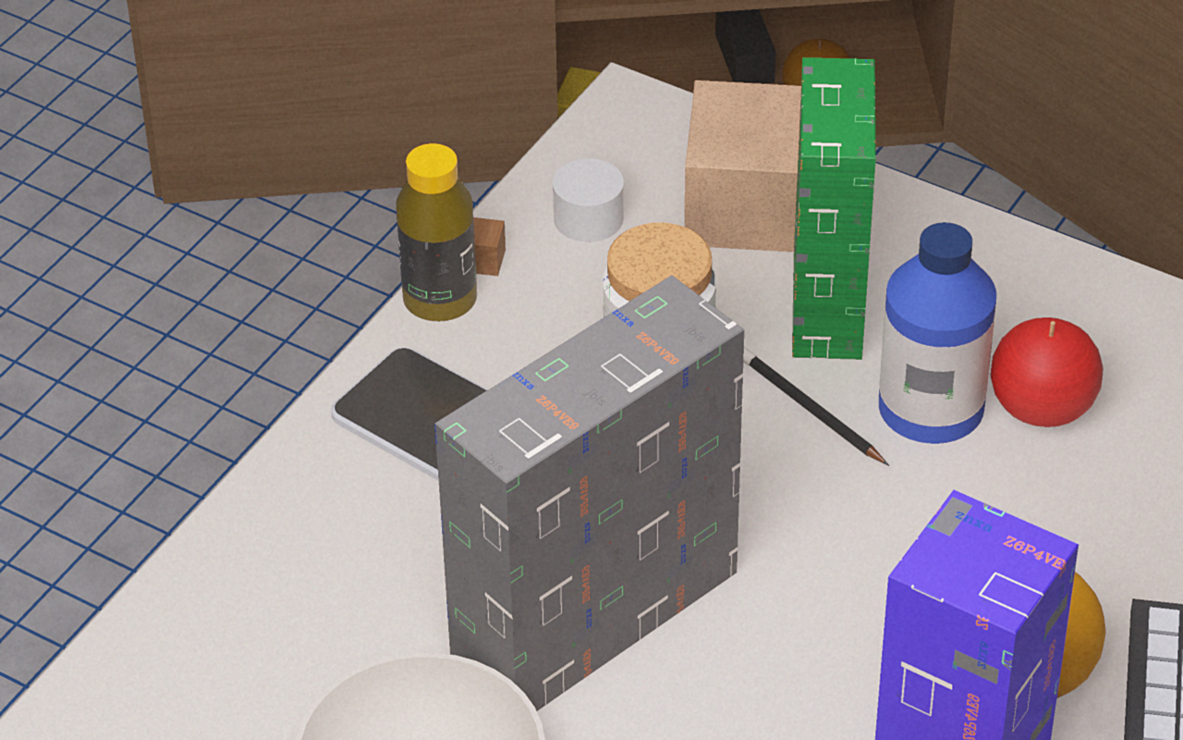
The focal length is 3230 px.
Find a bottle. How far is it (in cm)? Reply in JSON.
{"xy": [937, 339], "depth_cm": 183.9}
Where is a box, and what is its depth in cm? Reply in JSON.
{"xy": [593, 491], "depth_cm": 167.8}
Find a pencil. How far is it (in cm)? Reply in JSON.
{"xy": [811, 406], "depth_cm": 191.3}
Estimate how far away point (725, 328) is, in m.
1.69
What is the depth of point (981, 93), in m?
3.41
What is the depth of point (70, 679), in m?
1.78
